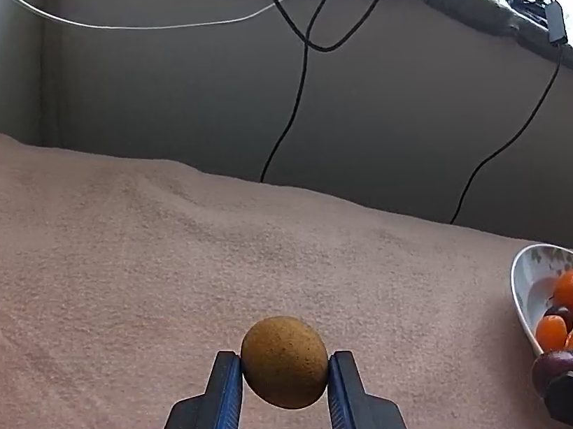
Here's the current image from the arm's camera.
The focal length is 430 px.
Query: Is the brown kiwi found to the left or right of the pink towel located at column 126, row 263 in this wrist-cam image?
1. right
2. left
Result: 1.
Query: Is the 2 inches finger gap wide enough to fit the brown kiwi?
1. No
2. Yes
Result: 2.
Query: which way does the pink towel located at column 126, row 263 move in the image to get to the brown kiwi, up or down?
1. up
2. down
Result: 2.
